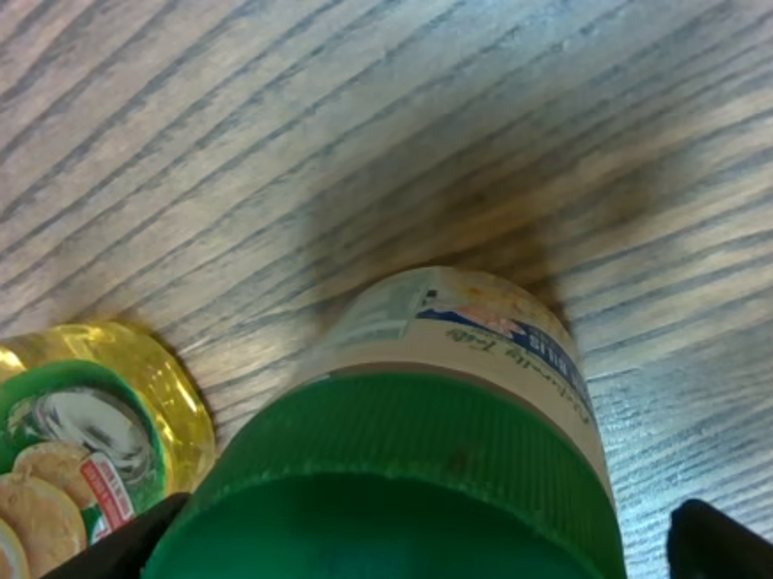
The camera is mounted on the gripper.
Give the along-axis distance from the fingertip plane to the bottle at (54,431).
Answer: 26 mm.
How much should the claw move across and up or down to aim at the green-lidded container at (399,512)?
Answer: Left by 5 mm, up by 26 mm.
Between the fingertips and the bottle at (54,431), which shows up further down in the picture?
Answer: The fingertips.
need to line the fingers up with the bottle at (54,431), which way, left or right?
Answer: Left.
